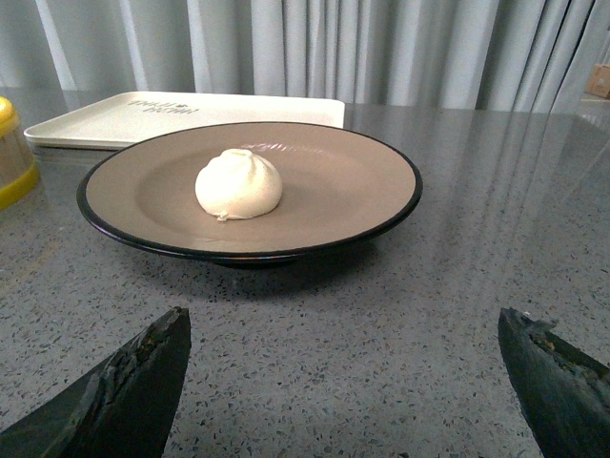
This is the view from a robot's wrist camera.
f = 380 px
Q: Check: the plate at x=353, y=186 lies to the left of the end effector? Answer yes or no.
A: no
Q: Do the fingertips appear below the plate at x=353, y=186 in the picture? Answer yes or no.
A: yes
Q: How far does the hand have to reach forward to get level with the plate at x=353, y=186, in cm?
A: 18.4
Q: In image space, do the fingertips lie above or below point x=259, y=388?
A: above
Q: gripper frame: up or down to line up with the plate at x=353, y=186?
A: down
